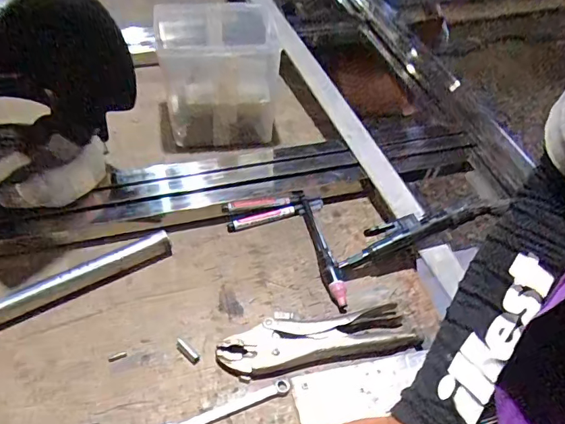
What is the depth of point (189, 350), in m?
0.482
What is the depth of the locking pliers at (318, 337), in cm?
50.4
